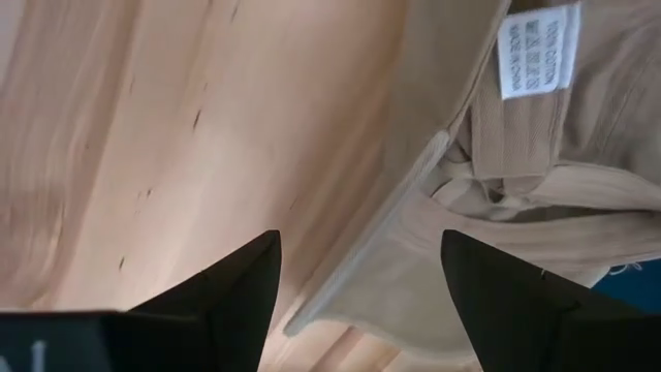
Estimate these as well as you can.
Quick check: how far is pixel (503, 80) from pixel (39, 163)?
(A) 110mm
(B) 162mm
(B)
Quick check: how far is pixel (49, 27) from pixel (60, 218)?
(A) 196mm
(B) 118mm
(C) 43mm
(D) 72mm
(D)
Quick check: how far is pixel (577, 28) from pixel (320, 219)?
(A) 77mm
(B) 123mm
(B)
Where along the depth axis is pixel (49, 27), counting from the camera?
(A) 98mm
(B) 195mm
(A)
distance camera pixel (503, 80)
(A) 108mm
(B) 202mm
(A)
camera distance: pixel (39, 163) less than pixel (577, 28)?
(A) No
(B) Yes
(A)
Report the depth value at pixel (595, 24).
(A) 547mm
(B) 268mm
(C) 64mm
(D) 131mm
(D)
Need depth of pixel (320, 219) from the camera.
(A) 169mm
(B) 94mm
(C) 52mm
(A)
